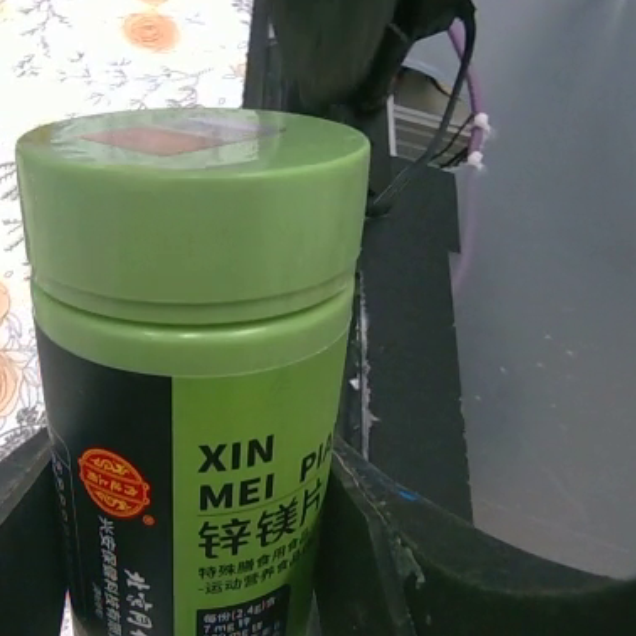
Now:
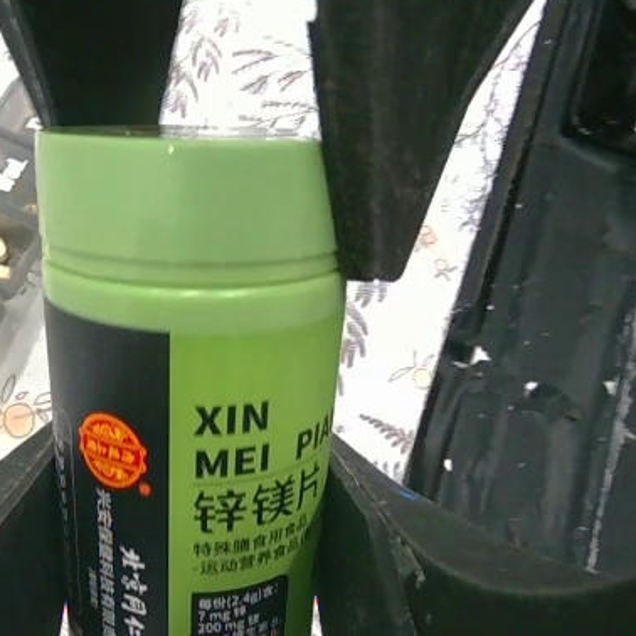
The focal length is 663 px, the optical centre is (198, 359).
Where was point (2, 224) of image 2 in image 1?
out of view
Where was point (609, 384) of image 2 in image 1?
[354, 381]
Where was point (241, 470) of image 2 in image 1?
moved
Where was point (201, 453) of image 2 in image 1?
moved
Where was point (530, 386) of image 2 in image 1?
hidden
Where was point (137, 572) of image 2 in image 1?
moved
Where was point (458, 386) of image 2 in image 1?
hidden
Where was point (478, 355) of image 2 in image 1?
hidden
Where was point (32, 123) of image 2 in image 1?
out of view
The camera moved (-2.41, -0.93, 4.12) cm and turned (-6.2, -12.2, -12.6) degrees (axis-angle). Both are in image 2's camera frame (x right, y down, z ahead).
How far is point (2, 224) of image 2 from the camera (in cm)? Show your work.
Match in image 1: out of view, so can't triangulate
Depth by eye ≈ 24.8 cm
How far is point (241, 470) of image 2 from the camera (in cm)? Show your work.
Match in image 1: it moved, so can't triangulate
Depth by eye ≈ 9.6 cm
